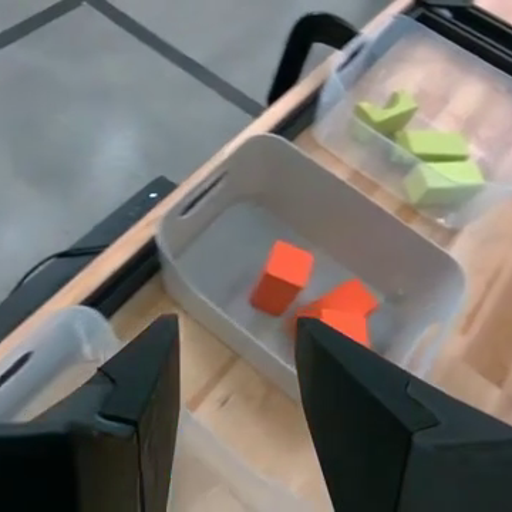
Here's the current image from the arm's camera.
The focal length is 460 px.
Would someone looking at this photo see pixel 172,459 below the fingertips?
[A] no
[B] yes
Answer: B
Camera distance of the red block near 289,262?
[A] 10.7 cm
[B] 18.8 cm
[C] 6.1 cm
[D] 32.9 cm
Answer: D
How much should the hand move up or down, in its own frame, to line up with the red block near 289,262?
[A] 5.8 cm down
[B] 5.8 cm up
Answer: A
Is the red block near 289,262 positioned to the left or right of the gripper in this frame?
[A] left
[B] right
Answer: B
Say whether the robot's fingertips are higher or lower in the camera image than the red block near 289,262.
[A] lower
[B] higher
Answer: A
